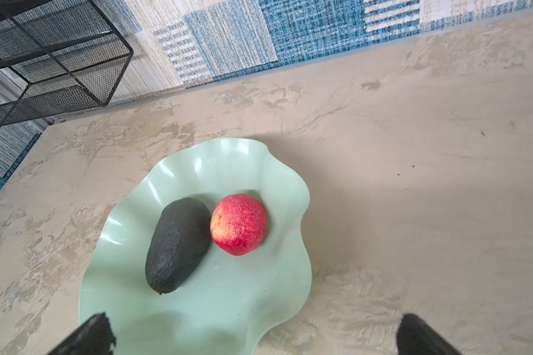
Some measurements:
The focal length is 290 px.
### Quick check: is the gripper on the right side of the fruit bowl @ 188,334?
Yes

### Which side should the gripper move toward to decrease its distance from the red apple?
left

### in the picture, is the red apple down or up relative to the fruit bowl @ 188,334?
up

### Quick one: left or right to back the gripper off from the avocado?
right

